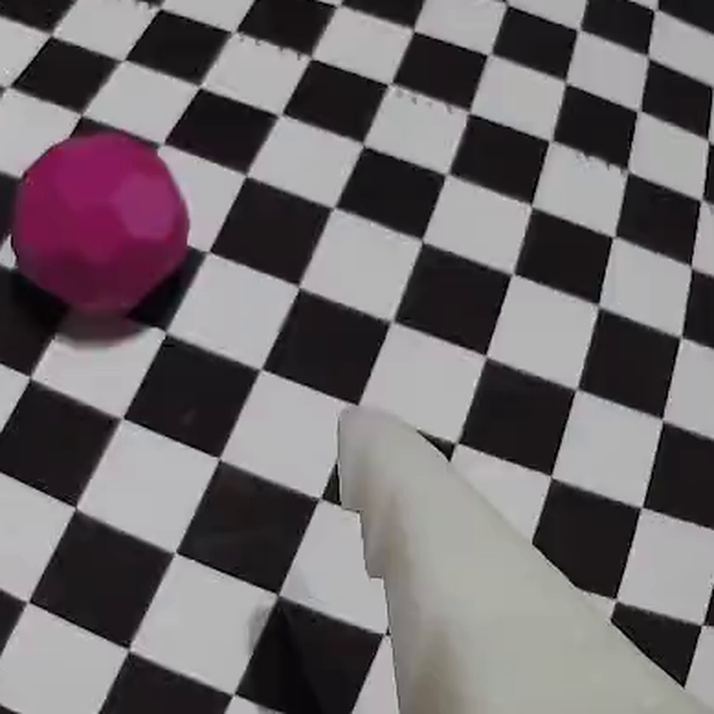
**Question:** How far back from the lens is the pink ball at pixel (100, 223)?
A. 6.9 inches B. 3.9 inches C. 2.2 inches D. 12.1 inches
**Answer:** A.

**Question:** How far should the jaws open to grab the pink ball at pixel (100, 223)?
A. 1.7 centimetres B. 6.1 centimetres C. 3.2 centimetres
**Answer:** C.

